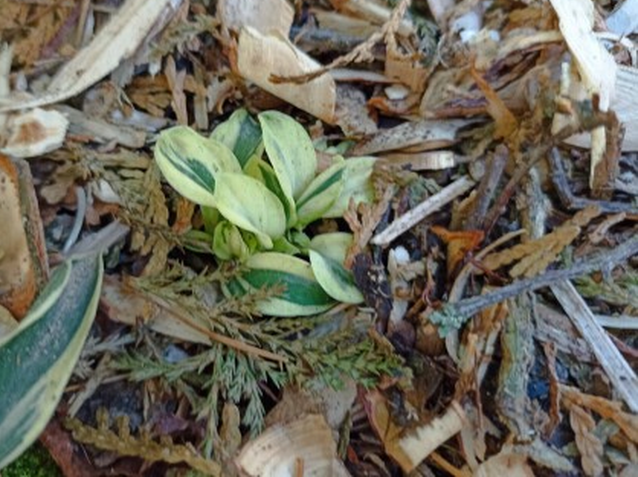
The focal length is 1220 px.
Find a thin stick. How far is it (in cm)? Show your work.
Position in the image: (423, 211)
Edges: (371, 243), (470, 179)
Apparent size = √((470 - 371)² + (243 - 179)²) = 118 px
Actual size ≈ 3.4 cm
Distance from the camera = focal length × actual size / apparent size = 1220 × 3.4 / 118 = 35.2 cm
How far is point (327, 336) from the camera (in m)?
0.332
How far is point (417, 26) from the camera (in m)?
0.373
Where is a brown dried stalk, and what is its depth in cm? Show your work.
Position in the image: (541, 247)
Edges: (487, 268), (599, 212)
Apparent size = √((599 - 487)² + (268 - 212)²) = 125 px
Actual size ≈ 3.4 cm
Distance from the camera = focal length × actual size / apparent size = 1220 × 3.4 / 125 = 33.2 cm
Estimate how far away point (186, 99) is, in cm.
36.8
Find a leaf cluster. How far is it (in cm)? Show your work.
Position in the image: (270, 206)
Edges: (186, 127), (357, 302)
Apparent size = √((357 - 186)² + (302 - 127)²) = 245 px
Actual size ≈ 6.9 cm
Distance from the camera = focal length × actual size / apparent size = 1220 × 6.9 / 245 = 34.4 cm
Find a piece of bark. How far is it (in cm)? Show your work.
Position in the image: (414, 136)
Edges: (354, 148), (472, 122)
Apparent size = √((472 - 354)² + (148 - 122)²) = 121 px
Actual size ≈ 3.6 cm
Distance from the camera = focal length × actual size / apparent size = 1220 × 3.6 / 121 = 36.3 cm
